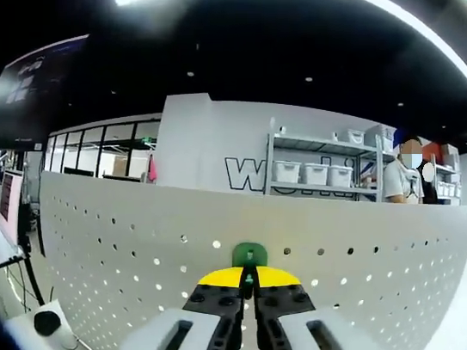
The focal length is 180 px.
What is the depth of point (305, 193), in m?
2.496
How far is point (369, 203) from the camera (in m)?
0.115
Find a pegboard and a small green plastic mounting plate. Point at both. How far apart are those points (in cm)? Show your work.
Pegboard: at (131, 247), depth: about 12.8 cm
Small green plastic mounting plate: at (248, 253), depth: about 11.8 cm
Difference across the image: about 10.2 cm
Depth difference = 12.8 - 11.8 = 1.0 cm
Total distance = sqrt(difference across the image^2 + depth difference^2) = sqrt(10.2^2 + 1.0^2) = 10.2 cm
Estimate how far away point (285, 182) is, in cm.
200.6
